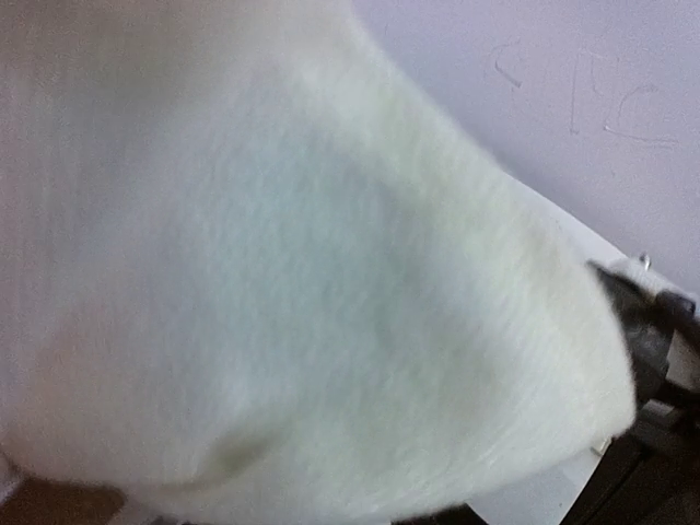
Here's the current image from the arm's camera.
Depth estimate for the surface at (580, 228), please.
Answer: 390 mm
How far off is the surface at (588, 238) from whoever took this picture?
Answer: 373 mm
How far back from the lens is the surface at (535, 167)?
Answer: 438 mm
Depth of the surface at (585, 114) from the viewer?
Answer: 365 mm
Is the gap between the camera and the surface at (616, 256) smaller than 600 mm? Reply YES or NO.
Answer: YES
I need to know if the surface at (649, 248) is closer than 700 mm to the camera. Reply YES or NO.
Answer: YES
